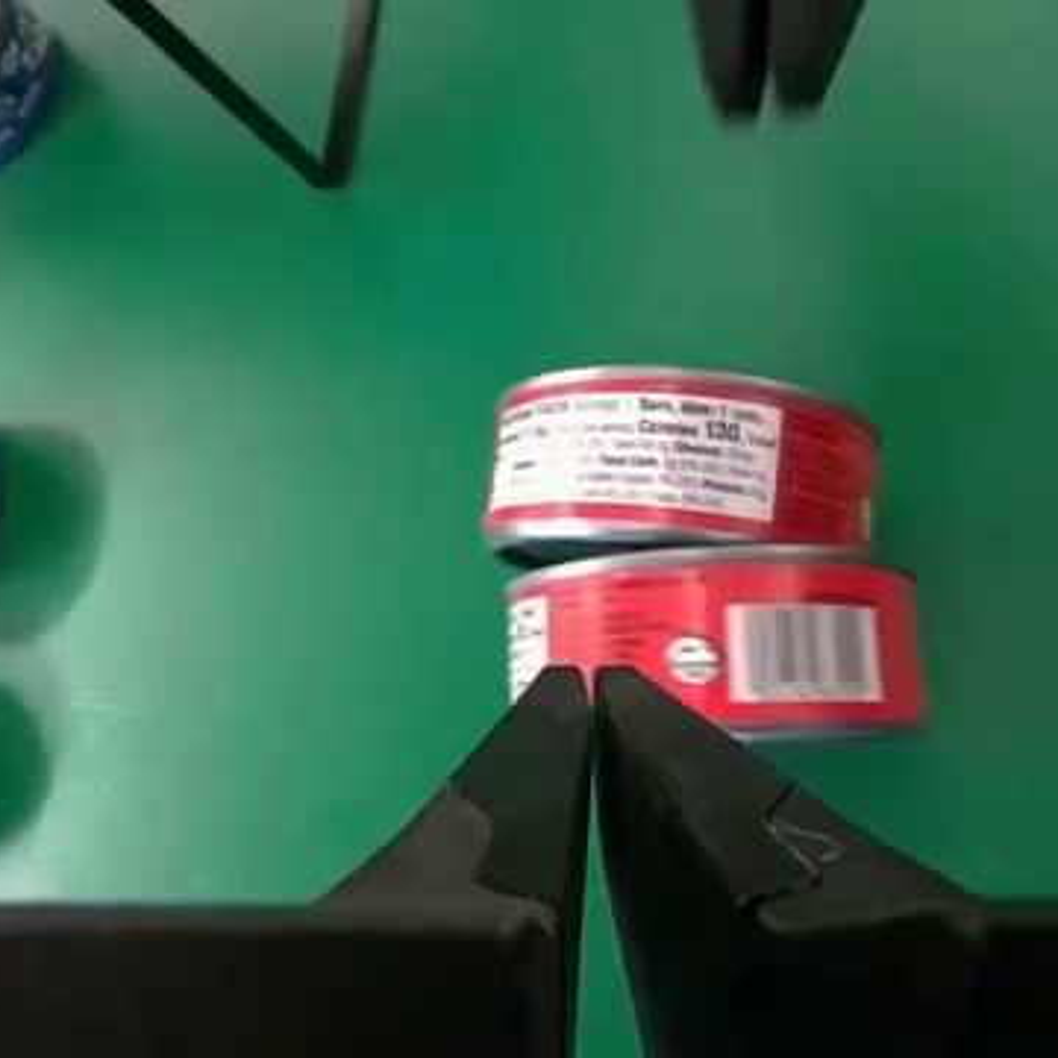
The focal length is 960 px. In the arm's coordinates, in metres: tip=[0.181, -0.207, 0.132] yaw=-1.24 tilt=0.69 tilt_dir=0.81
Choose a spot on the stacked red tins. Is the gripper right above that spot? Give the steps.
Stacked red tins: at (709, 583)
Going straight down, the gripper lands at: (744, 746)
Offset right in the image ≈ 0.006 m (as if seen from straight overhead; perspective puts the point's pixel left of the landing spot)
Offset up in the image ≈ 0.024 m
Image right, in the arm's axes = (cos(yaw), sin(yaw)) = (cos(-1.24), sin(-1.24)) = (0.325, -0.946)
Image up, in the arm's axes = (-sin(yaw), cos(yaw)) = (0.946, 0.325)
Move = offset right × image right + offset up × image up = 0.006 × (0.325, -0.946) + 0.024 × (0.946, 0.325) = (0.025, 0.002) m
Goal = tip + move = (0.181, -0.207) + (0.025, 0.002) = (0.206, -0.205) m
Length of the move = √(0.025² + 0.002²) = 0.025 m
Lined up (within 0.02 m)? 0.025 ≥ 0.02, so no
